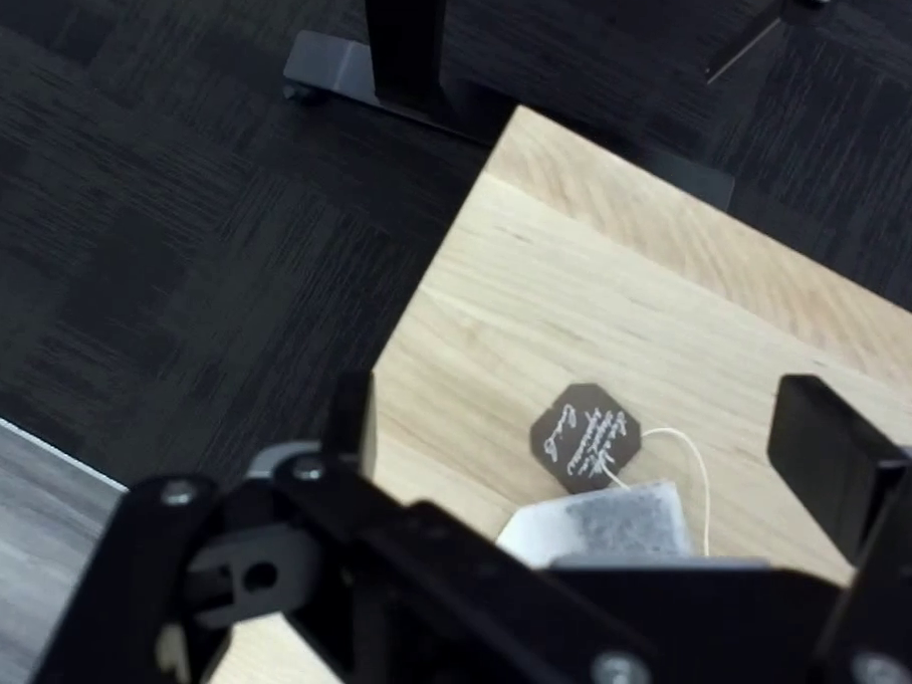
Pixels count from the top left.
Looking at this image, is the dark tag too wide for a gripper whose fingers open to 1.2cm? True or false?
True
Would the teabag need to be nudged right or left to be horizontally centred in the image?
left
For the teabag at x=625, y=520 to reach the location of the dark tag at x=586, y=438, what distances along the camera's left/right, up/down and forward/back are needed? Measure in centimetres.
left: 0.9, up: 2.1, forward: 1.1
